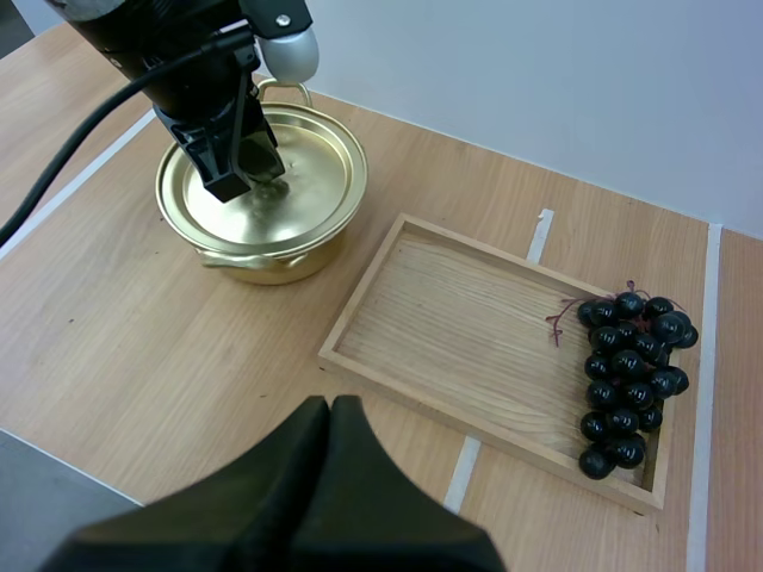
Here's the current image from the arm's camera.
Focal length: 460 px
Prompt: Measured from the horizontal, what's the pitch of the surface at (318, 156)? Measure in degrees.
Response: 7°.

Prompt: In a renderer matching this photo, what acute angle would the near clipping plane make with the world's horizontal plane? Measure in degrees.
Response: 32°.

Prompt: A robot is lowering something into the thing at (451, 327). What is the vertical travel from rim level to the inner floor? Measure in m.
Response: 0.016 meters.

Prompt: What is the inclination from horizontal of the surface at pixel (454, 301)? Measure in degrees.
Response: 1°.

